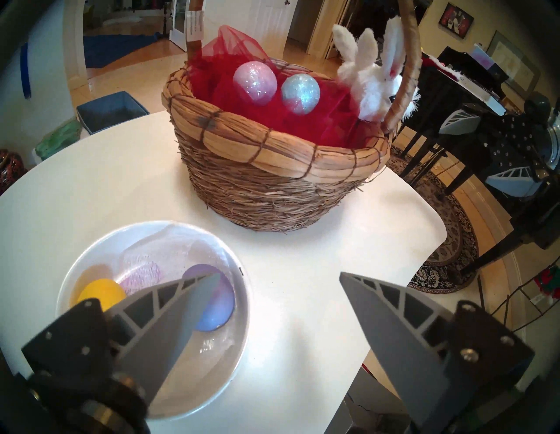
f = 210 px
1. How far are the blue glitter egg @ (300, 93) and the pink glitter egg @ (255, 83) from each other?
46 millimetres
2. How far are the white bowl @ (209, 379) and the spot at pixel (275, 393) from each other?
60 millimetres
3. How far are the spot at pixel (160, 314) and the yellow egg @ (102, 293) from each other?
97 millimetres
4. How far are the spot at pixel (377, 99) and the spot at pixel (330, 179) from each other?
115 millimetres
